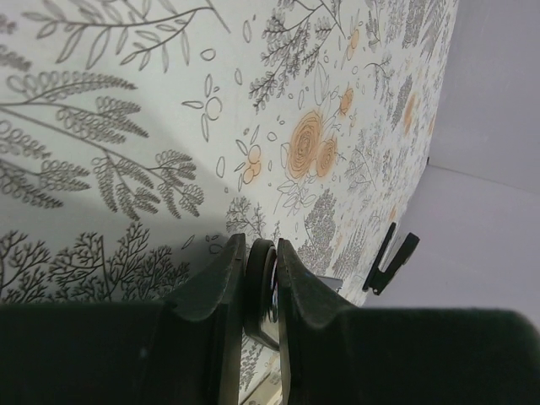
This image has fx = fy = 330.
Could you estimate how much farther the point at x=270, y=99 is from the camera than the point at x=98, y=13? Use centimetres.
7.0 cm
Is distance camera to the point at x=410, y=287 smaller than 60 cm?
no
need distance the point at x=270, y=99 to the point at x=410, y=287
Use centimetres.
82.7 cm
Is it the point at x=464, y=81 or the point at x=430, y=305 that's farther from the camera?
the point at x=430, y=305
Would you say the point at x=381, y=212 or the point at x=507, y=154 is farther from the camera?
the point at x=507, y=154
